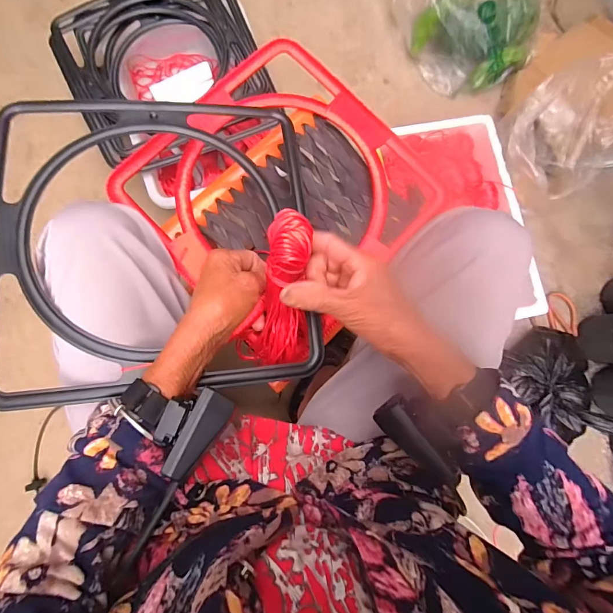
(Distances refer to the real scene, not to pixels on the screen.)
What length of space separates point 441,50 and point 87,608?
107.8 cm

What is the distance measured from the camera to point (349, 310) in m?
0.305

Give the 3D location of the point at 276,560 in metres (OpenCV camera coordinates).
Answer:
(-0.022, 0.169, 0.251)

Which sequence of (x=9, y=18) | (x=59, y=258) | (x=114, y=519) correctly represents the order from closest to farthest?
(x=114, y=519) < (x=59, y=258) < (x=9, y=18)

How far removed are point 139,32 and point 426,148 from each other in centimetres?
62.8

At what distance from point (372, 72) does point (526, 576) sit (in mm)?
955

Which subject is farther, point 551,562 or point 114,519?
point 551,562

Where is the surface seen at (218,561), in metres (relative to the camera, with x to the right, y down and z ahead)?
(-0.054, 0.153, 0.224)

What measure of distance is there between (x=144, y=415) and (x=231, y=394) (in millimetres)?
594

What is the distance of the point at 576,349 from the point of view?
30.51 inches

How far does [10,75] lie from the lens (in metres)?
0.762

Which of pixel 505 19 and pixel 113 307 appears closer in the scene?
pixel 113 307

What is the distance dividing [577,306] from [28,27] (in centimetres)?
137.9

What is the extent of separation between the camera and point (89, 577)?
0.241m

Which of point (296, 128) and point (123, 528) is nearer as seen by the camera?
point (123, 528)

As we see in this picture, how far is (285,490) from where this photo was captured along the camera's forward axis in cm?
32.4

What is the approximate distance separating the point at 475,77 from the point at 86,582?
1099 millimetres

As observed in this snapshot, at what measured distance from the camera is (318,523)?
283mm

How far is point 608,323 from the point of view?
78.9 centimetres

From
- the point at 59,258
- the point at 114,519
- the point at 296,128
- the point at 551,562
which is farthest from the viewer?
the point at 296,128

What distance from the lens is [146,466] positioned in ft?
0.911

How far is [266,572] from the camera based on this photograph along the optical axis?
249 millimetres

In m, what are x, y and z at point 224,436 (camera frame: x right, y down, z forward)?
(-0.090, 0.138, 0.391)
